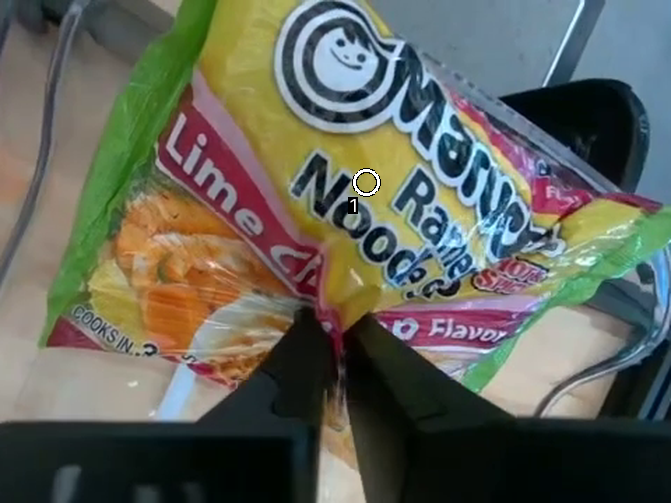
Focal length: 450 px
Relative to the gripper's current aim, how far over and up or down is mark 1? right: 0.4 centimetres, then up: 3.9 centimetres
